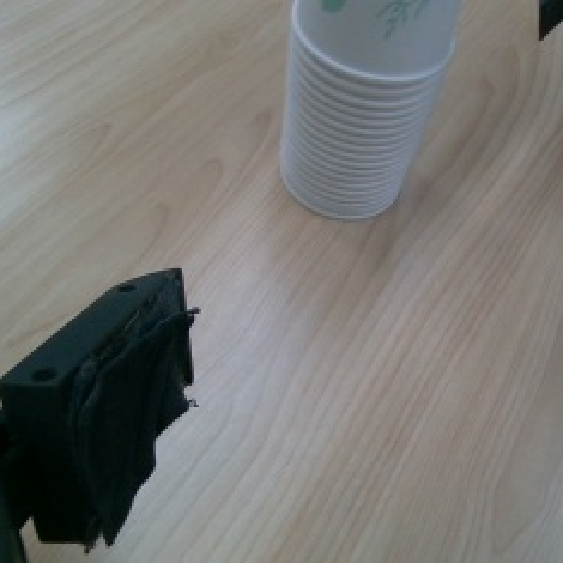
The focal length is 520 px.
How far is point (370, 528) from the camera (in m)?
0.216
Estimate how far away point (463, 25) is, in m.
0.402
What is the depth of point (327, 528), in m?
0.213
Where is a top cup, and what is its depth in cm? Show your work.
Location: (386, 39)
Endpoints: (303, 40), (451, 40)
Size in pixels = 451 − 303 = 148 px
Physical size ≈ 6.1 cm
Distance = focal length × physical size ÷ size in pixels = 520 × 6.1 ÷ 148 = 21.4 cm
